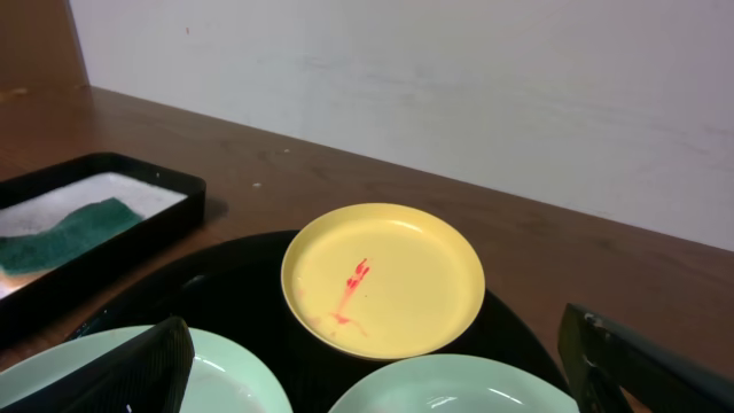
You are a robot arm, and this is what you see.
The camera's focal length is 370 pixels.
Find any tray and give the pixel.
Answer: (235,291)
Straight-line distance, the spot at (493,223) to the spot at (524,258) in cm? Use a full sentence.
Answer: Measured in 3D, the distance from the spot at (493,223) to the spot at (524,258) is 7.8 centimetres.
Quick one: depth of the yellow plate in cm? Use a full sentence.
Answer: The yellow plate appears at a camera distance of 35.5 centimetres.
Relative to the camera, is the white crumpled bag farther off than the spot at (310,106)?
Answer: There isn't a white crumpled bag in this view.
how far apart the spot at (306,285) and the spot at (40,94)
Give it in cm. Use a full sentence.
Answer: In the real scene, the spot at (306,285) and the spot at (40,94) are separated by 82.3 centimetres, point to point.
